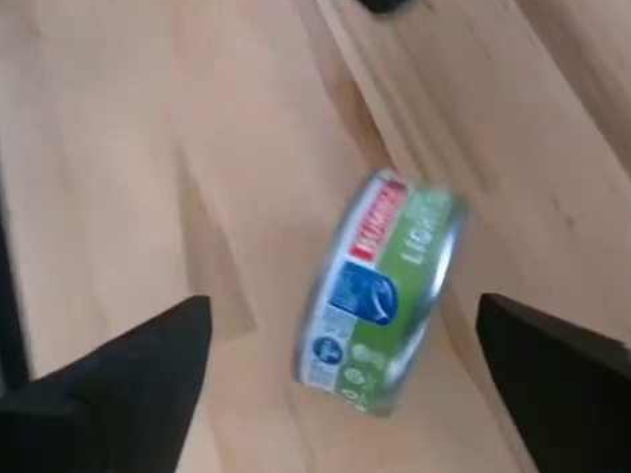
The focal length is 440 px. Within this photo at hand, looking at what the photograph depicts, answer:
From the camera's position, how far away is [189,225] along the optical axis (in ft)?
0.778

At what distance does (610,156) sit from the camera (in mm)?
195

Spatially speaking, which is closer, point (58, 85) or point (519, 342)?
point (519, 342)

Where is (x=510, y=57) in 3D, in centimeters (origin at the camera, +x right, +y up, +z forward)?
(9.5, 8.8, 21.5)

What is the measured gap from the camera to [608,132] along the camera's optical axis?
0.197 metres

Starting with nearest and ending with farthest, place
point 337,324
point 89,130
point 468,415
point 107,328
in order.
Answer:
1. point 337,324
2. point 468,415
3. point 107,328
4. point 89,130

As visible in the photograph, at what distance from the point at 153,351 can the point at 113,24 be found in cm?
28.0

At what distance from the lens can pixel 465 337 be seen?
193 mm

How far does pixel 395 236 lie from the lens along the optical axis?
12.8 centimetres

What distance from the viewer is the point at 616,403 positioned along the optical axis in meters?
0.065

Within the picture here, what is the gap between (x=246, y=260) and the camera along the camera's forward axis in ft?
0.738

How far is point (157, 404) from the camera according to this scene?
0.076 meters

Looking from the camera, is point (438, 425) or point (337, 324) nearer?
point (337, 324)

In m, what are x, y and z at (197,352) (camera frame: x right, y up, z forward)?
(-0.025, -0.025, 0.094)

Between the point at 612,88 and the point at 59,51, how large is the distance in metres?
0.324

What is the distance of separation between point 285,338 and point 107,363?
14.7cm

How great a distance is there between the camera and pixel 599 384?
6.8cm

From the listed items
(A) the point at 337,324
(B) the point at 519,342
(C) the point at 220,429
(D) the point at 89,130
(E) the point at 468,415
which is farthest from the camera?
(D) the point at 89,130

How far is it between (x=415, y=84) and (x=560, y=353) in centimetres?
17.6

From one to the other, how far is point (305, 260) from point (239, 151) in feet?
0.238

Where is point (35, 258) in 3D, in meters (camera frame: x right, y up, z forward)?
(-0.167, -0.013, 0.257)

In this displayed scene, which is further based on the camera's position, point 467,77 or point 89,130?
point 89,130

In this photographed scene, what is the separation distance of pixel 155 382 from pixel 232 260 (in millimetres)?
153
